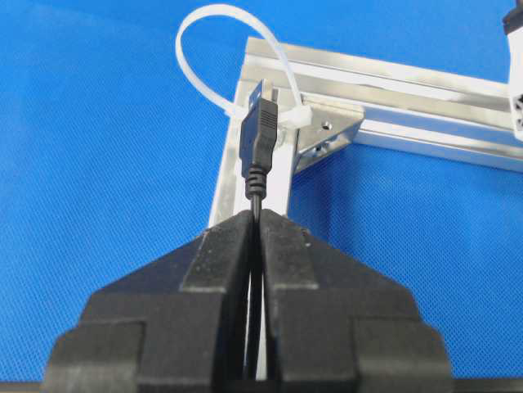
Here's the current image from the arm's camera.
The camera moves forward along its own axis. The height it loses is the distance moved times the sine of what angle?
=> around 59 degrees
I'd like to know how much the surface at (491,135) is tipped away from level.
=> around 78 degrees
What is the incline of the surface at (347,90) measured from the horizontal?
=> around 2 degrees
